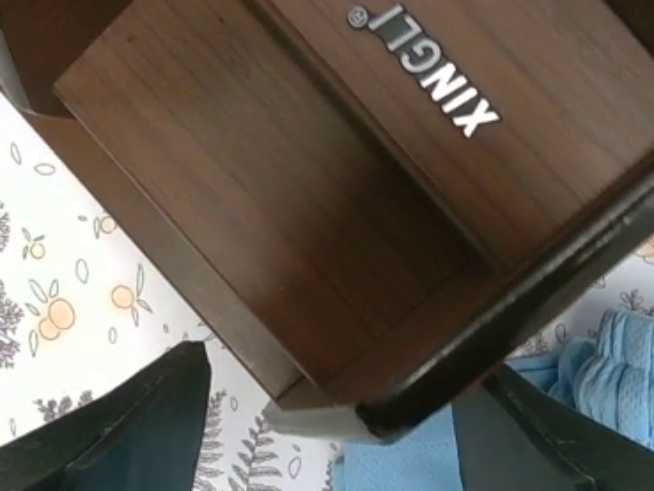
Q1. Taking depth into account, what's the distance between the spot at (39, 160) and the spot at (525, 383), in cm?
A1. 20.1 centimetres

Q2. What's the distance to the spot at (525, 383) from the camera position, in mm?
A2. 111 millimetres

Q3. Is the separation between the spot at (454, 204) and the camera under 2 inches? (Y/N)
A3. N

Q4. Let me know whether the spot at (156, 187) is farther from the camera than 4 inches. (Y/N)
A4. Y

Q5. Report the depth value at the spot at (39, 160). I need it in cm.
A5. 25.1 centimetres

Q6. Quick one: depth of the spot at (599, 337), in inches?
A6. 8.0 inches

